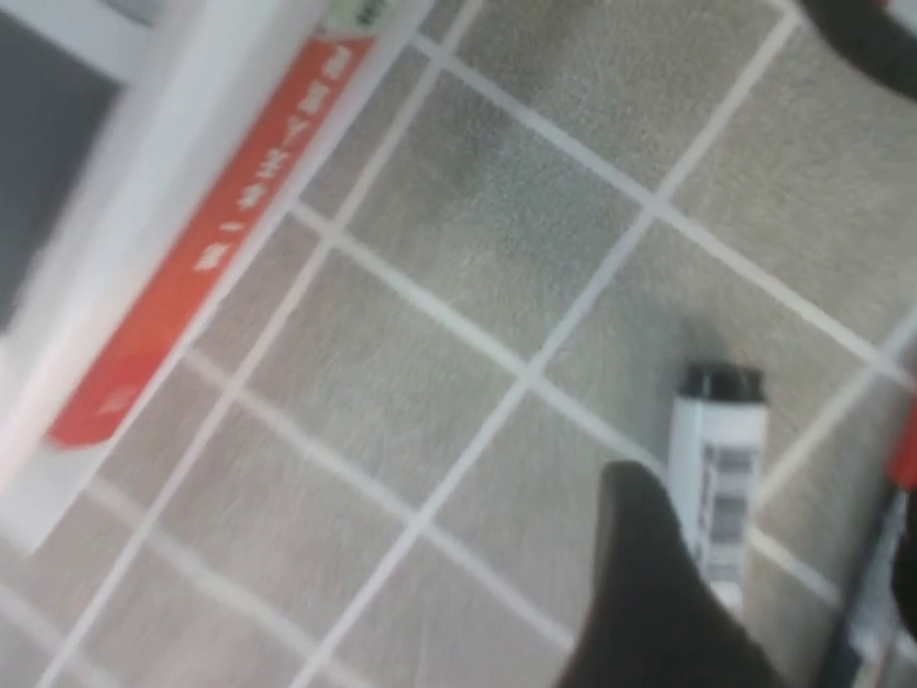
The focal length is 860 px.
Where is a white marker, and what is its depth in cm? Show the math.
Location: (715, 480)
Edges: (667, 476), (750, 488)
Size in the image = √((750 - 667)² + (488 - 476)²) = 84 px
Actual size ≈ 1.5 cm
Distance from the camera = focal length × actual size / size in the image = 860 × 1.5 / 84 = 15.4 cm
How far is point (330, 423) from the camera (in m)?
0.182
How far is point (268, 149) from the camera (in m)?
0.163
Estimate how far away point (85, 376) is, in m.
0.167
